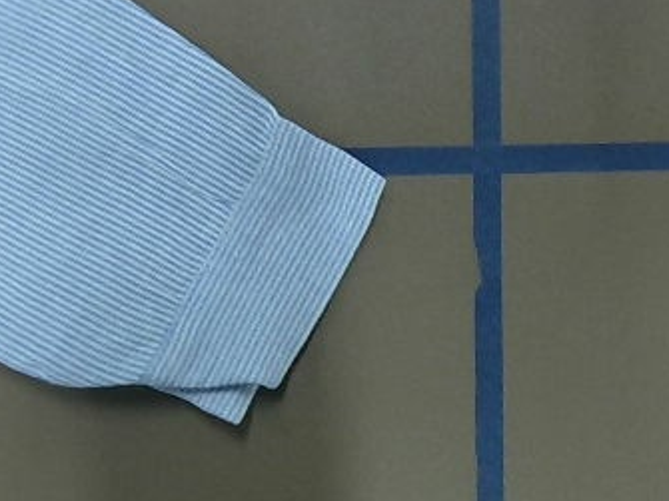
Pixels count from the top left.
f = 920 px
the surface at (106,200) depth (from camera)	34.0 centimeters
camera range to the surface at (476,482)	31.9 centimeters
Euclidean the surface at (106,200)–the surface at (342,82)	9.4 centimeters
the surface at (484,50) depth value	32.6 centimeters
